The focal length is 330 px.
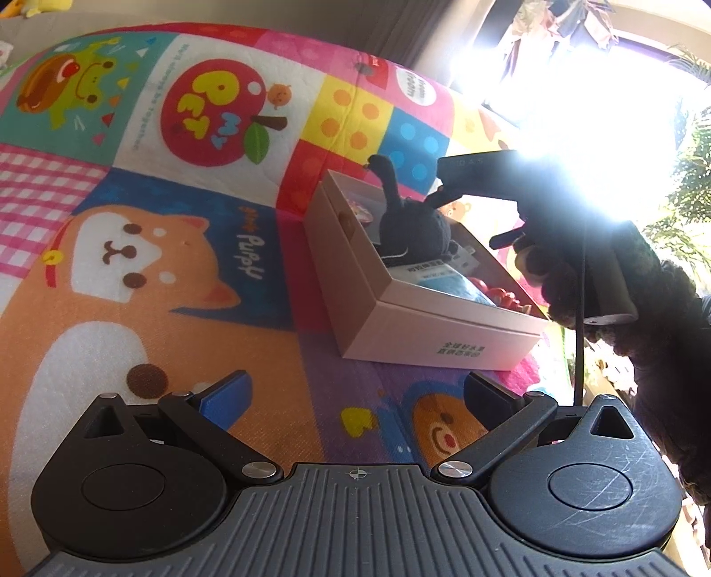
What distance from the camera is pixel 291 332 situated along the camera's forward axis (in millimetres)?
225

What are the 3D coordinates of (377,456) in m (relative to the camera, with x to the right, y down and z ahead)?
(0.012, 0.094, 0.174)

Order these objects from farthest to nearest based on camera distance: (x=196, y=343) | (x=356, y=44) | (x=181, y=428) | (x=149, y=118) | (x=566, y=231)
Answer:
(x=356, y=44) > (x=149, y=118) > (x=566, y=231) > (x=196, y=343) > (x=181, y=428)

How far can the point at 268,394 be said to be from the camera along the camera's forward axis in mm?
177

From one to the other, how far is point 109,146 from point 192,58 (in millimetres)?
138

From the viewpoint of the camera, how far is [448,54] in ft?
1.876

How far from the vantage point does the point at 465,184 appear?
0.266 meters

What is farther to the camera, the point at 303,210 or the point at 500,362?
the point at 303,210

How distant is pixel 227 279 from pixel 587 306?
10.36 inches

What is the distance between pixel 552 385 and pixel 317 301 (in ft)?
0.954

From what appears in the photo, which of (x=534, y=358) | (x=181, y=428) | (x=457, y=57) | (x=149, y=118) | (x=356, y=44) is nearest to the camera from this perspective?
(x=181, y=428)

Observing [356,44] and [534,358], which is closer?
[534,358]

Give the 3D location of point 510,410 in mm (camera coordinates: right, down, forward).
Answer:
(51, 39, 97)

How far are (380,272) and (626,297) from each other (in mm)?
174

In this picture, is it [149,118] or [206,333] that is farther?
[149,118]

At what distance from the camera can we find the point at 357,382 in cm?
21.5

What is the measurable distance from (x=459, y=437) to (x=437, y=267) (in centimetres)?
15.1

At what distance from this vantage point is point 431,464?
7.26 inches

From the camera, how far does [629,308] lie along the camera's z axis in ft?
0.552

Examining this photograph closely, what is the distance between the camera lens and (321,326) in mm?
245

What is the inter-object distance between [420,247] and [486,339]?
103 millimetres

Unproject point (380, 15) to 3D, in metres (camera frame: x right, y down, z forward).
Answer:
(0.075, -0.855, 0.750)

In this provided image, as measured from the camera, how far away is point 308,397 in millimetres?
188
